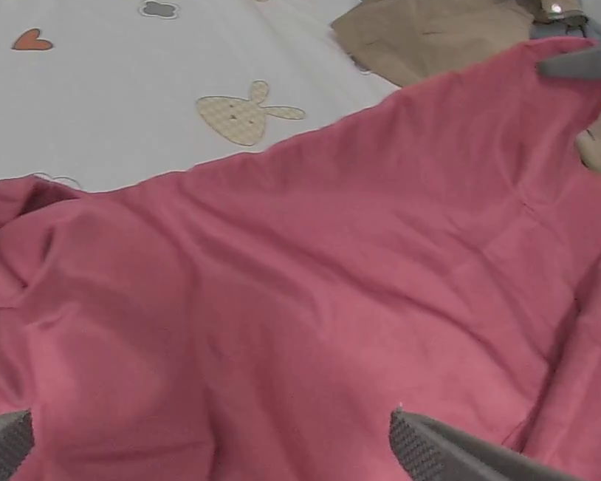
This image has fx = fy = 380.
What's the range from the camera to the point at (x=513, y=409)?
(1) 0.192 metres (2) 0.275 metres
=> 1
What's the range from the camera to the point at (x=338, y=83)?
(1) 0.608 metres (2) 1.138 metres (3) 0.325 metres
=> 3
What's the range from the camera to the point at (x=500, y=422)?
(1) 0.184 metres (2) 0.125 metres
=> 1
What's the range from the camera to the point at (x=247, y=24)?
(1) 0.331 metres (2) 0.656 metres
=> 1
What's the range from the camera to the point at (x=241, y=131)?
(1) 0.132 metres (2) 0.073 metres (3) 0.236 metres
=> 3
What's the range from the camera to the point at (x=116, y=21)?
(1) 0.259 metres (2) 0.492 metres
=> 1
